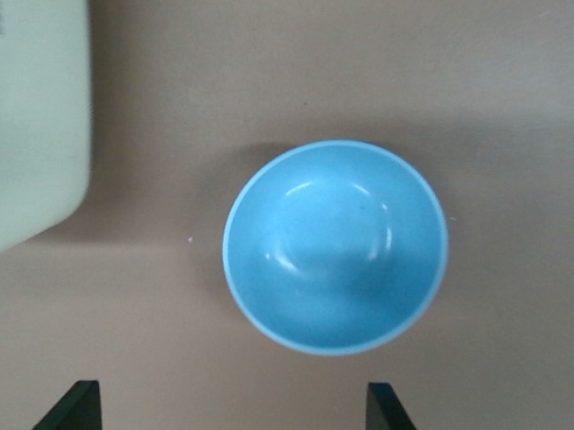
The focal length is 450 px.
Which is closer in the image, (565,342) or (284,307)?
(284,307)

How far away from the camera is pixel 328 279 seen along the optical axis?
1.047 ft

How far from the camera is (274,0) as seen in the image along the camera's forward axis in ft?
0.968

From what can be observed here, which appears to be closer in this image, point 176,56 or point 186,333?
point 176,56

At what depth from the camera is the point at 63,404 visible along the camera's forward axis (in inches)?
4.95

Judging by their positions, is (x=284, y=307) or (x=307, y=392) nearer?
(x=284, y=307)

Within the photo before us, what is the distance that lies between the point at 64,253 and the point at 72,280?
0.021m

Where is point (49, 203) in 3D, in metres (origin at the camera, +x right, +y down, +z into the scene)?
(-0.129, -0.006, 0.238)

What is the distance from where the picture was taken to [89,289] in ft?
1.078

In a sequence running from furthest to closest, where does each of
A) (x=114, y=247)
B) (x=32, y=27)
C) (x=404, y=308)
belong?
(x=114, y=247)
(x=404, y=308)
(x=32, y=27)

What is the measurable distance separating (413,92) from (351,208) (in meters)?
0.087

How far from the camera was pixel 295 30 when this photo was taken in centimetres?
29.9

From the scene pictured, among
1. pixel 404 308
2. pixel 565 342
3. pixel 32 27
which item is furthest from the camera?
pixel 565 342

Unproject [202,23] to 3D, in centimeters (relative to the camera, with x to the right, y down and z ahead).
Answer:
(-5.5, -12.4, 29.6)

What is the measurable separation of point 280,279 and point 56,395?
209 millimetres

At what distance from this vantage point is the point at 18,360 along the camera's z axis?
338 millimetres

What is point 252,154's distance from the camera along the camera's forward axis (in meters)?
0.315

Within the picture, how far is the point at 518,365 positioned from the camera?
1.166ft

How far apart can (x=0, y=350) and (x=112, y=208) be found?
0.494 ft

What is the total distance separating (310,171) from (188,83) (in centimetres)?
10.1

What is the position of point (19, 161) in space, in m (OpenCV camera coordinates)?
(-0.120, -0.024, 0.196)

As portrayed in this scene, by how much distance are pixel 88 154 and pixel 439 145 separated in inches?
9.17

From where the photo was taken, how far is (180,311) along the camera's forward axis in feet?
1.101
